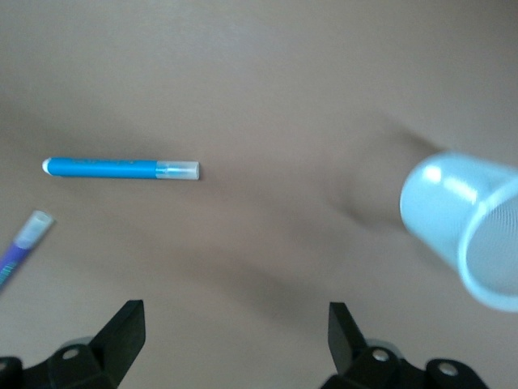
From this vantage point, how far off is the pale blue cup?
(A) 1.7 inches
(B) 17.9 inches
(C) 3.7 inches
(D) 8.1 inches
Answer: (D) 8.1 inches
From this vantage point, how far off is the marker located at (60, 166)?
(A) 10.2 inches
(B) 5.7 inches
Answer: (A) 10.2 inches
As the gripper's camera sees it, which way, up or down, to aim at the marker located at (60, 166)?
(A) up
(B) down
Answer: (A) up
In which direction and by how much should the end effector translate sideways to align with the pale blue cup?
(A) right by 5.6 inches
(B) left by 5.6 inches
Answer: (A) right by 5.6 inches
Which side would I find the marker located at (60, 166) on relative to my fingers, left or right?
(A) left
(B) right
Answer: (A) left
